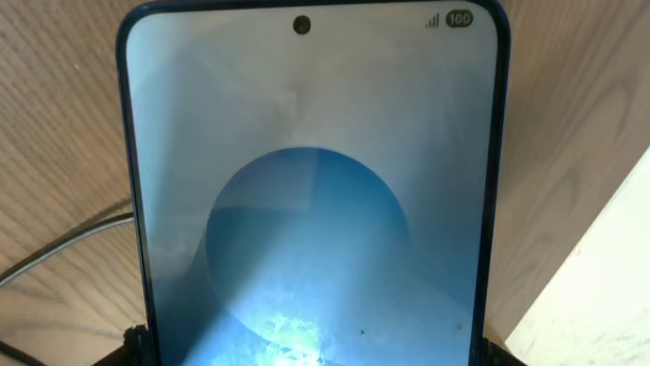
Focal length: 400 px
I'm trying to aim at the phone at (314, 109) — tell me the sideways and up/down shift. Measure in m. Reply in plain English. Adjust 0.001 meters to the right and 0.059 meters up.
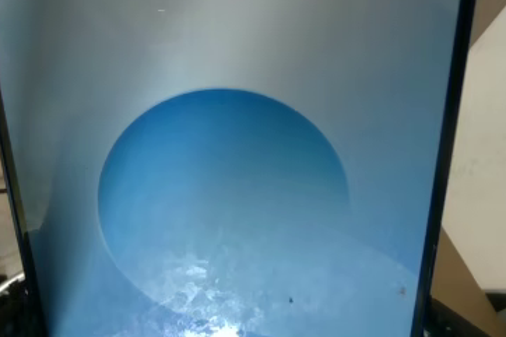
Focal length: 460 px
I'm trying to aim at the phone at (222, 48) — tell me the sideways and up/down shift. Measure in m. Reply in plain English. Adjust 0.000 meters to the left and 0.057 meters up.
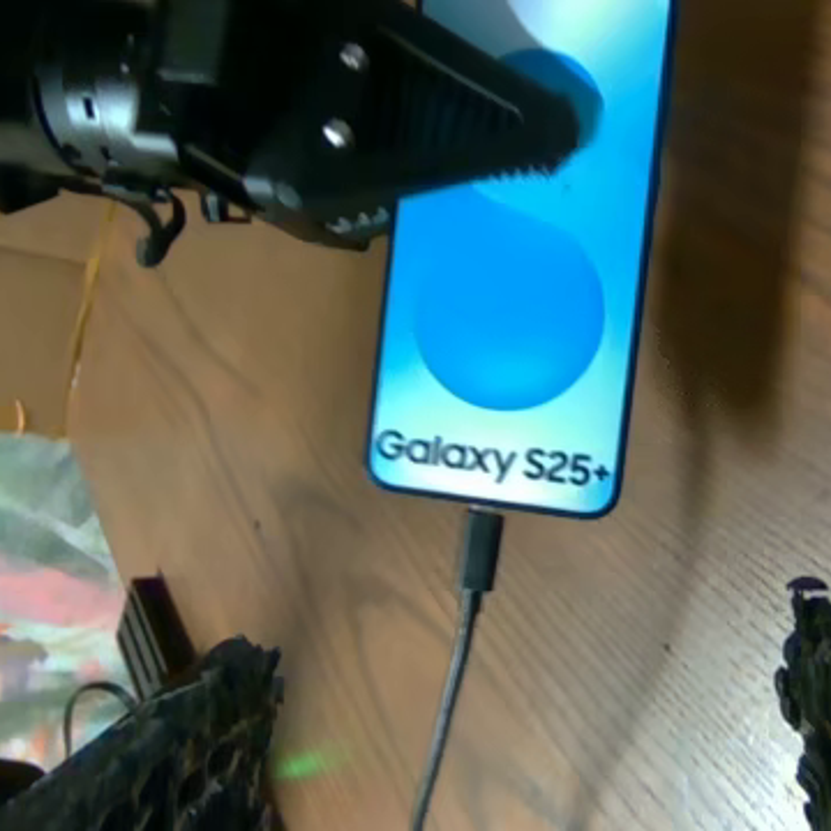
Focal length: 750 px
I'm trying to aim at the phone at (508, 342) — tell me the sideways and up/down shift. Measure in m. Reply in plain English. Adjust 0.002 meters to the right and 0.004 meters up.
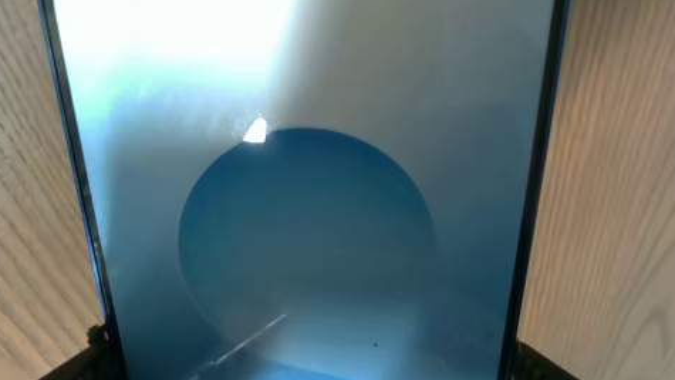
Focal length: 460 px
I'm trying to aim at the phone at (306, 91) — tell me the sideways and up/down shift. Measure in m. Reply in plain English. Adjust 0.000 meters to the left and 0.057 meters up.
